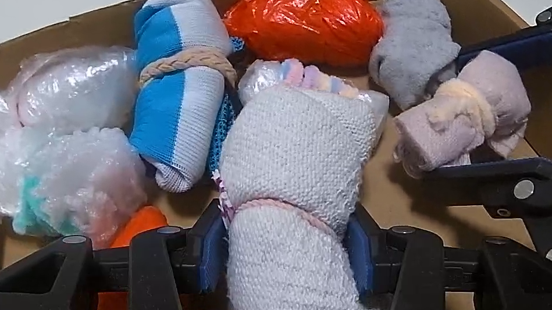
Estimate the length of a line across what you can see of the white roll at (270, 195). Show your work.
Physical size: about 4.3 cm
Edge pixels: (219, 194), (358, 199)
Size in pixels = sqrt((358 - 219)^2 + (199 - 194)^2) = 139 px
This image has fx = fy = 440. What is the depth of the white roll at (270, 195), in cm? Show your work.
Distance = focal length * physical size / size in pixels = 440 * 4.3 / 139 = 13.6 cm
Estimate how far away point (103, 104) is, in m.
0.167
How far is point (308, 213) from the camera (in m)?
0.124
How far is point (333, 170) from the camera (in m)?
0.129
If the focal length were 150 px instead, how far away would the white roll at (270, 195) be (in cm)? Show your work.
Distance = focal length * physical size / size in pixels = 150 * 4.3 / 139 = 4.6 cm
